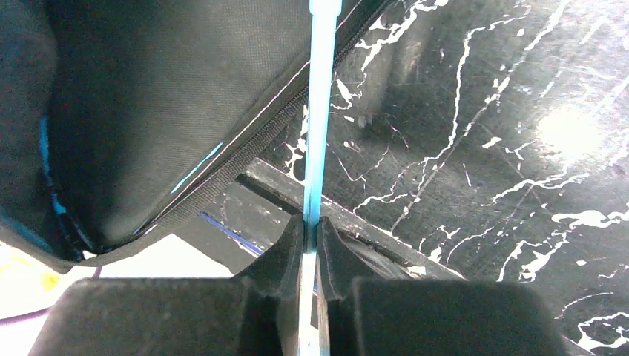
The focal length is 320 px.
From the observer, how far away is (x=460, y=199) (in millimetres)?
187

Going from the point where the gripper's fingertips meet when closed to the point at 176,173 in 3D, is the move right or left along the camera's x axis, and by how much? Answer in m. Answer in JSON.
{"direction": "left", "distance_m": 0.087}

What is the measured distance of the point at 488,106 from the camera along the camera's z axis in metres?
0.156

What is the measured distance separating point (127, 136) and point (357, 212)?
6.39 inches

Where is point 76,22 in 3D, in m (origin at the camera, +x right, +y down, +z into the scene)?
(-0.141, -0.094, 0.188)

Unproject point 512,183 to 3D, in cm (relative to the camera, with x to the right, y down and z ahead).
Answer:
(10.5, 0.1, 17.0)

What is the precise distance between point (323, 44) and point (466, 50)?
0.092 meters

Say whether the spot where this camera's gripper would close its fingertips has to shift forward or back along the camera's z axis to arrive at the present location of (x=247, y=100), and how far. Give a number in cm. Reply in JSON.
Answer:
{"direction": "forward", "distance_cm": 3.4}

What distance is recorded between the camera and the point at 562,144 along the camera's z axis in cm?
15.0

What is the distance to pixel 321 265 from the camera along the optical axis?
0.091 metres

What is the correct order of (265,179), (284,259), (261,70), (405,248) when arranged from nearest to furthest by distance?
1. (284,259)
2. (261,70)
3. (405,248)
4. (265,179)

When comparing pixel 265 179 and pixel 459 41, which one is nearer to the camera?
pixel 459 41

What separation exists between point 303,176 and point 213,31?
0.107 meters

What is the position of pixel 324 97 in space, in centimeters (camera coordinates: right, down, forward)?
(0.3, -2.6, 9.9)

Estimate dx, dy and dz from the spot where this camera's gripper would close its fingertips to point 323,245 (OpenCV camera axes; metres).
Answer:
(0.004, 0.001, -0.045)

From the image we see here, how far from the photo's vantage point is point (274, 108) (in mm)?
181

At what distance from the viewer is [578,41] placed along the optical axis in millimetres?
130

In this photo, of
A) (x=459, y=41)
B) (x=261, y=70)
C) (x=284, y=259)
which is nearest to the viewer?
(x=284, y=259)

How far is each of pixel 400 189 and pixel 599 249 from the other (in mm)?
107

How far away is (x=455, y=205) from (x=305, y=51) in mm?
123

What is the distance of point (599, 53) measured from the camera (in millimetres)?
129

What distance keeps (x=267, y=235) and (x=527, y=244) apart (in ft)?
0.637

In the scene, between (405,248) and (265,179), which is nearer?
(405,248)

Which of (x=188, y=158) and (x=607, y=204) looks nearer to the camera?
(x=607, y=204)

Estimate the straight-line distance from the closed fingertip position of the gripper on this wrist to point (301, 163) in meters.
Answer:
0.082

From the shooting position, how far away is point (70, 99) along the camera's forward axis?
0.209 meters

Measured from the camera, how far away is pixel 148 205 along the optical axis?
210mm
